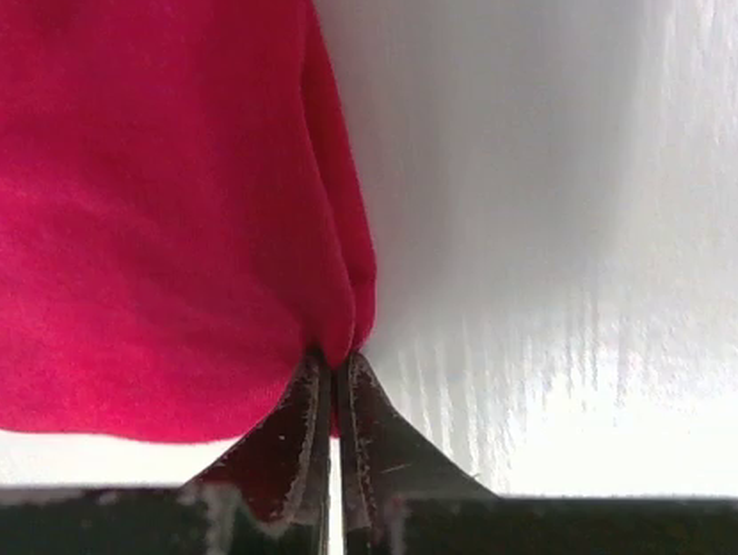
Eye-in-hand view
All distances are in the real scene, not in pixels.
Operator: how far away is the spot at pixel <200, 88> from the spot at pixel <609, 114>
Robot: 7.4 centimetres or so.
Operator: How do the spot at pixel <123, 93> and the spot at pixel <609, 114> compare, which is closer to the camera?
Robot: The spot at pixel <609, 114> is nearer.
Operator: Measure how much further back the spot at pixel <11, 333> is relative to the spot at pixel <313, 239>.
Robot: The spot at pixel <11, 333> is 4.0 centimetres farther back.
